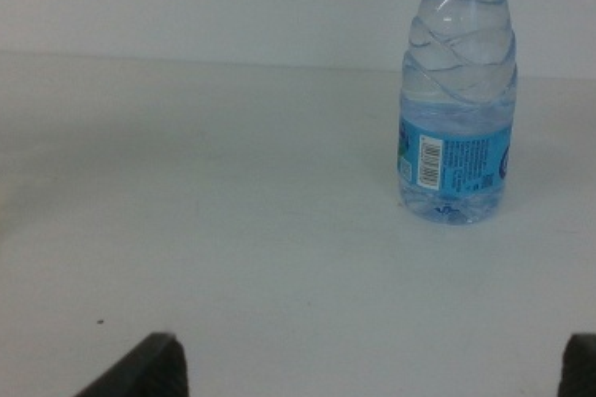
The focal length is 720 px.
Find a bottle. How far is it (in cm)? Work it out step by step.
Pixel: (460, 75)
Edge pixels: (402, 69), (516, 74)
Size in the image = sqrt((516 - 402)**2 + (74 - 69)**2) = 114 px
Real size ~ 6.1 cm
Depth = focal length * real size / size in the image = 720 * 6.1 / 114 = 38.5 cm
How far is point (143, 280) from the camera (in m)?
0.383
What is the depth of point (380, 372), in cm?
32.1
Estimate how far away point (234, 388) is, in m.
0.314
